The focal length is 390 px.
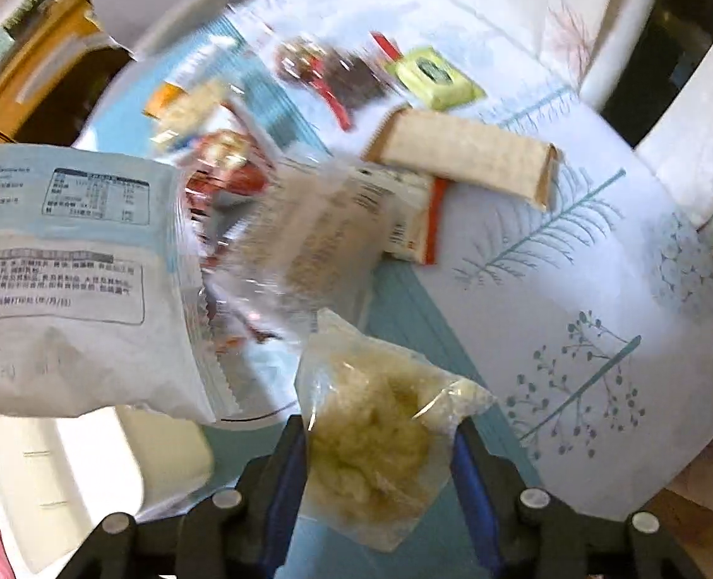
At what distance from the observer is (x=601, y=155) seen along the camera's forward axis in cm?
22.5

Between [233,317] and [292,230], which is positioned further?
[233,317]

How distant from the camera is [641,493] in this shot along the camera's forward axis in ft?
0.549

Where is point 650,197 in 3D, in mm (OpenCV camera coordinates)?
(204, -71, 208)

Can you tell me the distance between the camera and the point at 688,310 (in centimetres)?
18.5

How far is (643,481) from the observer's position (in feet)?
0.555

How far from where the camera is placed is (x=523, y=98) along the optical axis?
251mm

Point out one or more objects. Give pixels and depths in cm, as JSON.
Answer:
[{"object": "green packet", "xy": [434, 76], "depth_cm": 26.4}, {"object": "wrapped wafer bar", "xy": [466, 155], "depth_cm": 23.3}]

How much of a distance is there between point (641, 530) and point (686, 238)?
238 millimetres

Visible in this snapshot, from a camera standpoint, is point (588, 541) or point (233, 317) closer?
point (588, 541)

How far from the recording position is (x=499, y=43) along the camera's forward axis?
0.270 m

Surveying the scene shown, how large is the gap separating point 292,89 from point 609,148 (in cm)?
26.4

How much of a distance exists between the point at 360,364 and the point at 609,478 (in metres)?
0.182

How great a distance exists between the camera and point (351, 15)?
321 millimetres

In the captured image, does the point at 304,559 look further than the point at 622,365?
Yes

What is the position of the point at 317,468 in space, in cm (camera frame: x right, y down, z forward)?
(-1.4, 6.1, 12.3)

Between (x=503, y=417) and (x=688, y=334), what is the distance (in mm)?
141

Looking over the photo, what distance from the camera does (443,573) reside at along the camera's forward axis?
0.189m
